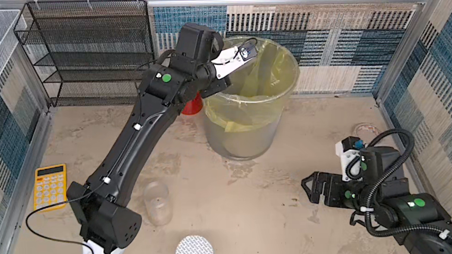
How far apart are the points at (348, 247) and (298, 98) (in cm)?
53.9
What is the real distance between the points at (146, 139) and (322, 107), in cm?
83.1
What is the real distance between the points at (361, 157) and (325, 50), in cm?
60.2
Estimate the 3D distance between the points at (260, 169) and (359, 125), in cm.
36.4
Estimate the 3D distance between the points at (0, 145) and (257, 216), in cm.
75.0
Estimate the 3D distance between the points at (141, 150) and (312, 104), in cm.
83.0
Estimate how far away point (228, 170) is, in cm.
104.7
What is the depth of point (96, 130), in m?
1.15
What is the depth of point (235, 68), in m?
0.72
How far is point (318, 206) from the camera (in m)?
0.97
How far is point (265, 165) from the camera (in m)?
1.06
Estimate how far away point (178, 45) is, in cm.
60.9
